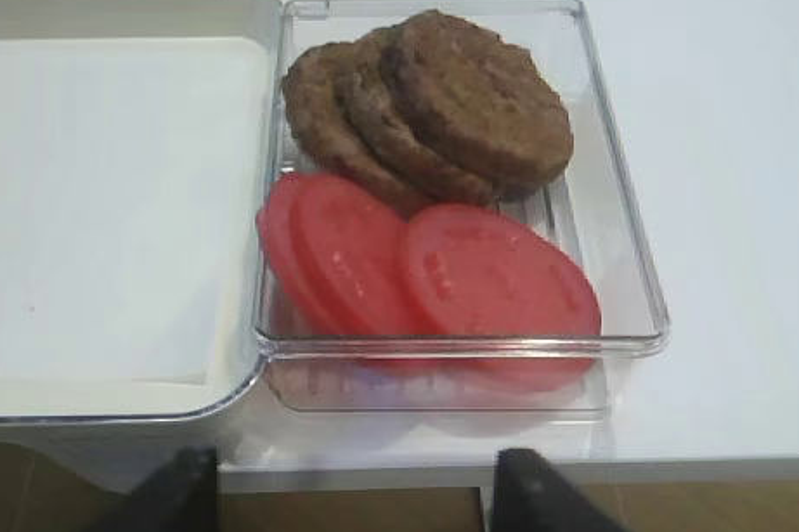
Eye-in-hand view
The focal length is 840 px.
1. If you packed items into a bag while scanning the picture left to right, would the red slice at pixel x=274, y=219 go in after the round brown meat patty at pixel x=470, y=92?
(A) yes
(B) no
(B) no
2. Reading the photo as a north-up map, which of the round brown meat patty at pixel x=470, y=92 or the red slice at pixel x=274, y=219 would you reach first when walking in from its northern edge?
(A) the round brown meat patty
(B) the red slice
(A) the round brown meat patty
3. A gripper sweeps horizontally across the image from the left edge to the right edge. Which does it pass first, the round brown meat patty at pixel x=470, y=92 or the red slice at pixel x=274, y=219?
(A) the round brown meat patty
(B) the red slice
(B) the red slice
